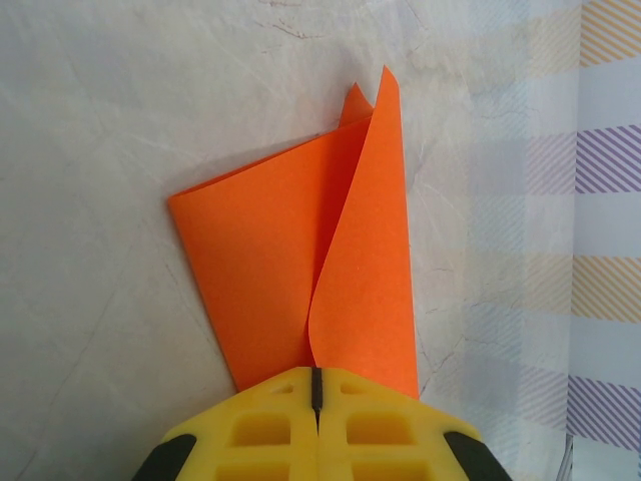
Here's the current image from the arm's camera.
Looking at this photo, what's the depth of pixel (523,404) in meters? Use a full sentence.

Relative to the camera, pixel (523,404) sits at a depth of 0.306 metres.

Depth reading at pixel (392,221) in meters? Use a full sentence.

The z-distance from the camera to pixel (392,221) is 0.109 metres.

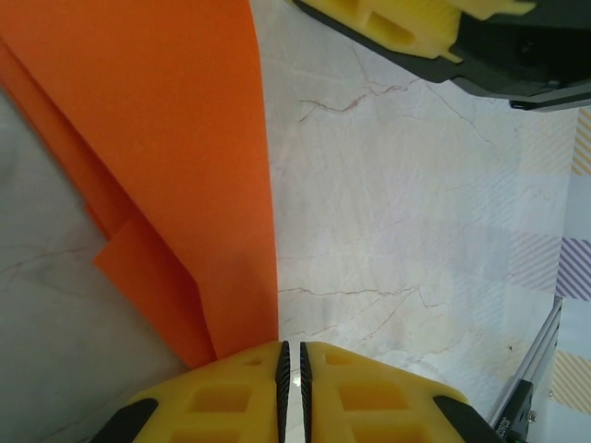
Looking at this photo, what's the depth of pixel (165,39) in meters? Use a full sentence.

Relative to the camera, pixel (165,39) sits at a depth of 0.064 metres.

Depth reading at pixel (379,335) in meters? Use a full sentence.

The z-distance from the camera to pixel (379,335) is 0.139 metres.

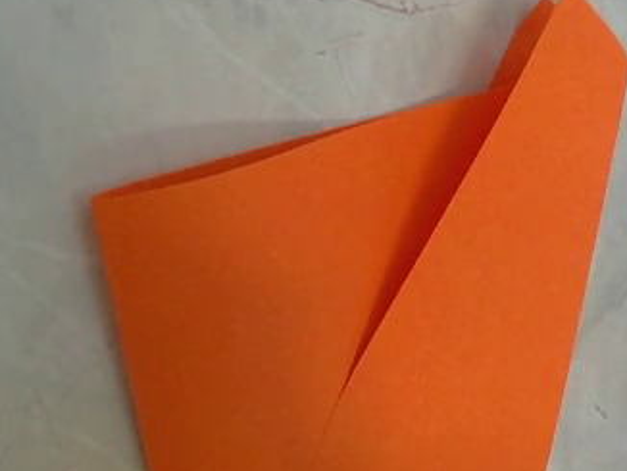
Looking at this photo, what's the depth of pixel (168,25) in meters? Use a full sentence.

Relative to the camera, pixel (168,25) sits at a depth of 0.073 metres.

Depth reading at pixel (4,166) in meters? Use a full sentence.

The z-distance from the camera to pixel (4,166) is 0.065 metres.

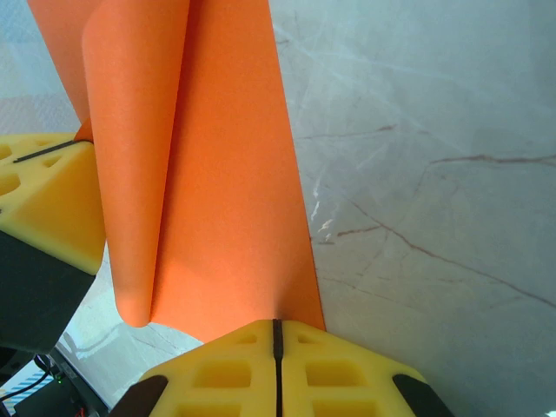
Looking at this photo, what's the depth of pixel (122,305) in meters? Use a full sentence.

Relative to the camera, pixel (122,305) sits at a depth of 0.130 metres.

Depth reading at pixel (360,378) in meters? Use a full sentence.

The z-distance from the camera to pixel (360,378) is 0.064 metres.

